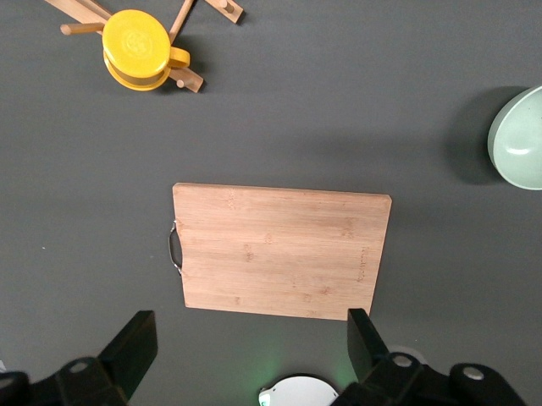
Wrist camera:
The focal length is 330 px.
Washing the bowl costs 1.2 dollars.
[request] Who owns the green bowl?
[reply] I can't tell who owns it from the photo.
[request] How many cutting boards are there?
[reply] There is one cutting board.
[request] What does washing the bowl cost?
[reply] Washing the bowl costs 1.2 dollars.
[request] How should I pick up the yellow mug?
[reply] Gently, by its handle.
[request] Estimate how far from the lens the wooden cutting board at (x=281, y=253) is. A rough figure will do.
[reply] Roughly 531mm
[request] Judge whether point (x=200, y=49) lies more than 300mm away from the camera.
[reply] Yep
